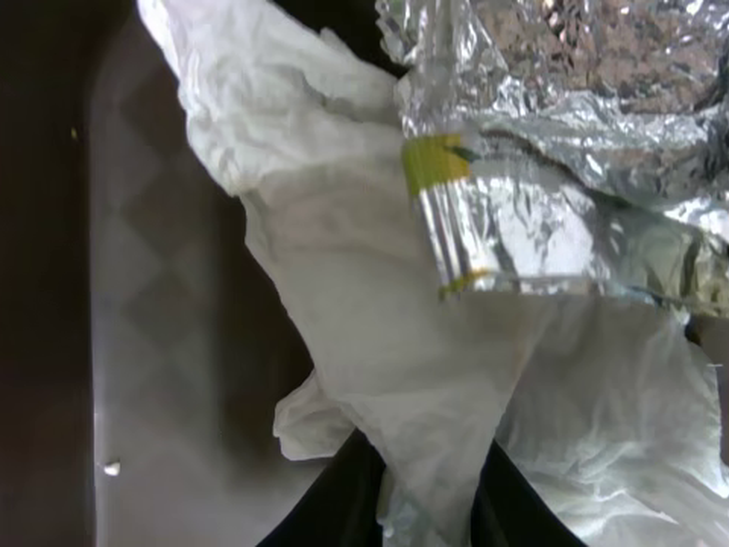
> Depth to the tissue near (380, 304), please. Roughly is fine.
Estimated at 8 centimetres.
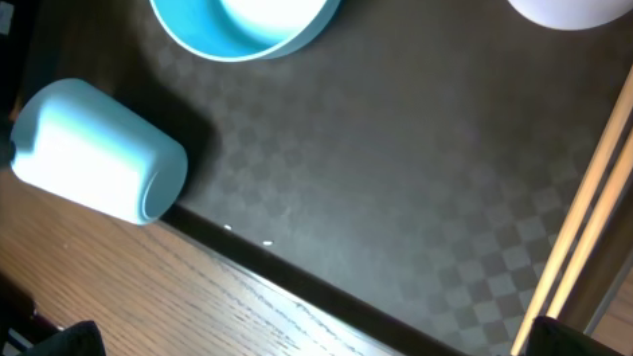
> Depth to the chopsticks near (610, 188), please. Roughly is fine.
Estimated at 22 centimetres.
